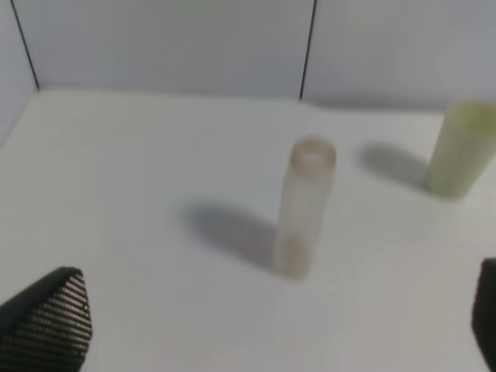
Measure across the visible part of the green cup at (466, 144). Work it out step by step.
True size ~ 12.3 cm
Endpoints: (450, 197), (480, 101)
Apparent size = sqrt((480 - 450)**2 + (197 - 101)**2) = 101 px
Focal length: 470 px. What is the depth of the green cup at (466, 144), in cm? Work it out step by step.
Distance from the camera = focal length * true size / apparent size = 470 * 12.3 / 101 = 57.2 cm
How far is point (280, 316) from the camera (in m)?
0.451
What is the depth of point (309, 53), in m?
0.708
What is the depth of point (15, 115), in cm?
67.9
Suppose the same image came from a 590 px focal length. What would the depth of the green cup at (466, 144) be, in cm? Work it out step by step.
Distance from the camera = focal length * true size / apparent size = 590 * 12.3 / 101 = 71.9 cm
